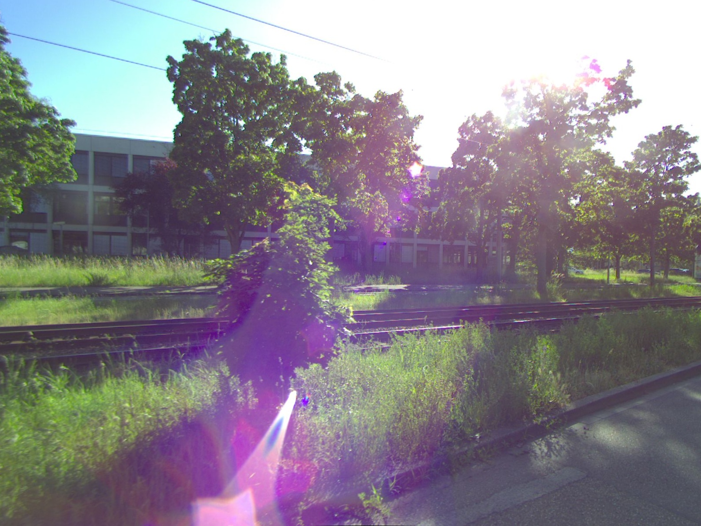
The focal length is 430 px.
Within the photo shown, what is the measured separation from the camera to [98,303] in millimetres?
12214

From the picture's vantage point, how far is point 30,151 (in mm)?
20767

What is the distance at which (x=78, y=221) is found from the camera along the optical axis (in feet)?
149

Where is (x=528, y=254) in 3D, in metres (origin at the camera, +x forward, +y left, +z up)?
(54.26, -22.83, 1.04)

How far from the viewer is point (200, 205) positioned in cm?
2409

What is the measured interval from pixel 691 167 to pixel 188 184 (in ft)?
105

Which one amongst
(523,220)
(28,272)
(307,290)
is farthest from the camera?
(523,220)

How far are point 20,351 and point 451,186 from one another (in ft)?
105

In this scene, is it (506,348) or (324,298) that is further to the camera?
(506,348)

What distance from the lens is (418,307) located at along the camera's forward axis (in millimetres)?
15420

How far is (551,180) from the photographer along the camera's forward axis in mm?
20671

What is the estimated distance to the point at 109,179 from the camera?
46.3 m

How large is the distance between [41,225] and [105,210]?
8.59 metres

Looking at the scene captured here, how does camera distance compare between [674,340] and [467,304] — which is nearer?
[674,340]

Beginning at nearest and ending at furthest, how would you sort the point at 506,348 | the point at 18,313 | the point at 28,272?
the point at 506,348
the point at 18,313
the point at 28,272

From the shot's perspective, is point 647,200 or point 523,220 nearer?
point 647,200

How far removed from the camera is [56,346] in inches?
318

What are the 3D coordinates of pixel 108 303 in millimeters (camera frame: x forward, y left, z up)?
(12061, 6566, -1073)

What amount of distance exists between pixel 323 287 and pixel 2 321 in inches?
381

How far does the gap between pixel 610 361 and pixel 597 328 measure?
1.59ft

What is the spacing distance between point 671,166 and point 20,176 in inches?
1516

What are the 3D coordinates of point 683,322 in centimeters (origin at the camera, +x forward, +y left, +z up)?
(868, -694, -119)

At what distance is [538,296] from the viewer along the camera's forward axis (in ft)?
63.3
